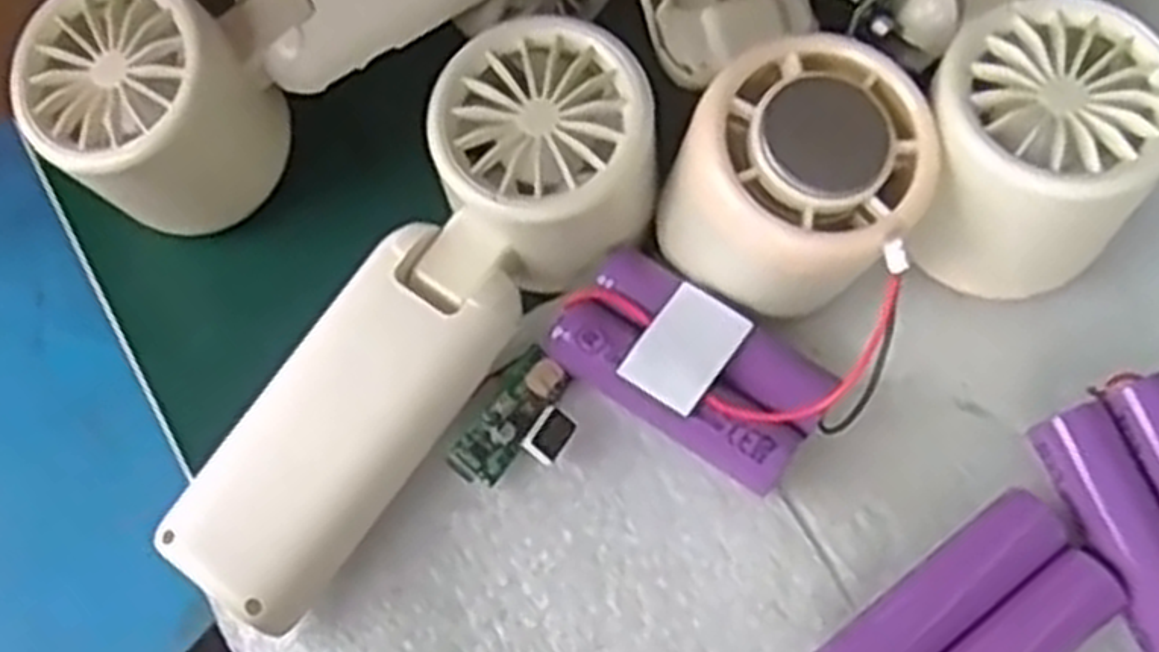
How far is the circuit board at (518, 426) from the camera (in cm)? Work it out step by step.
Edge pixels: (554, 360), (473, 483)
Physical size ≈ 3.7 cm
Size in the image = sqrt((554 - 473)^2 + (483 - 360)^2) = 147 px
Focal length ≈ 1200 px
Distance from the camera = focal length * physical size / size in the image = 1200 * 3.7 / 147 = 30.2 cm
